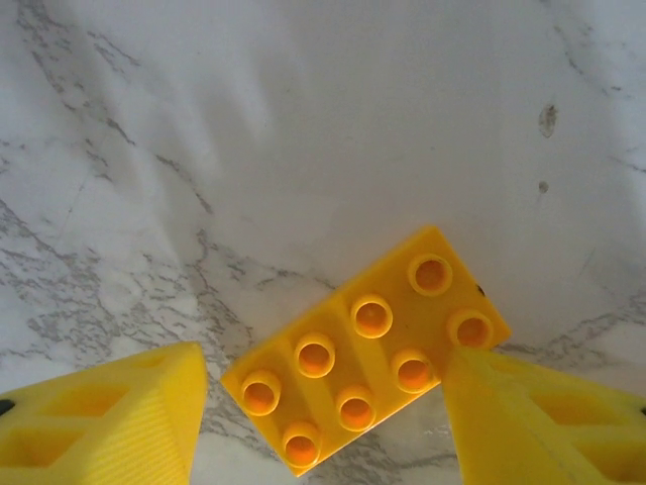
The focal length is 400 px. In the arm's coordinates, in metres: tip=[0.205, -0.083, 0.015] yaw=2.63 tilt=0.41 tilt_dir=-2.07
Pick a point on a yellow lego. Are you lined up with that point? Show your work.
Yellow lego: pixel (368, 349)
Where the gripper would land: (325, 364)
Error right in the picture ≈ 0.010 m
Error up in the picture ≈ 0.006 m
Picture right, in the arm's axes = (cos(yaw), sin(yaw)) = (cos(2.63), sin(2.63)) = (-0.872, 0.490)
Picture up, in the arm's axes = (-sin(yaw), cos(yaw)) = (-0.490, -0.872)
Move = error right × picture right + error up × picture up = 0.010 × (-0.872, 0.490) + 0.006 × (-0.490, -0.872) = (-0.012, 0.000) m
Target = tip + move = (0.205, -0.083) + (-0.012, 0.000) = (0.193, -0.083) m
Length of the move = √((-0.012)² + 0.000²) = 0.012 m
Lined up (within 0.02 m)? 0.012 < 0.02, so yes
